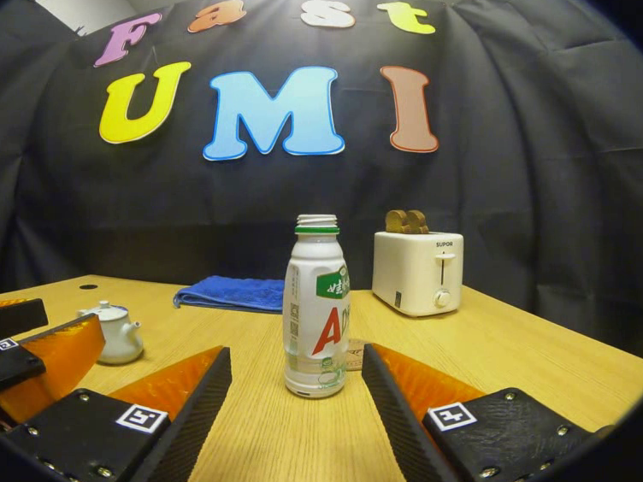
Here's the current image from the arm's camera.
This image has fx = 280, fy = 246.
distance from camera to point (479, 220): 655 millimetres
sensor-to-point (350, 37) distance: 594 millimetres
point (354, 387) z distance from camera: 241 millimetres
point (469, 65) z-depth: 608 millimetres
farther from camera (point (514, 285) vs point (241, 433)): point (514, 285)
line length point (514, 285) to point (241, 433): 797 millimetres
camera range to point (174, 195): 601 millimetres
